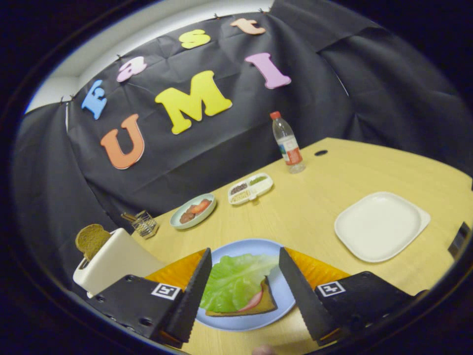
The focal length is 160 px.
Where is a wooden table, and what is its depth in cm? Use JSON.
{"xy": [313, 207], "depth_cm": 33.3}
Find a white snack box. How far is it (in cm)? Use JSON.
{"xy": [251, 189], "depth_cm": 54.9}
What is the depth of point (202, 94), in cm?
72.1
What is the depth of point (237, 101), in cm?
75.7
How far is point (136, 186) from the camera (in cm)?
75.7
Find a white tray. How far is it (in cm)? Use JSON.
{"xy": [379, 226], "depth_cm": 18.1}
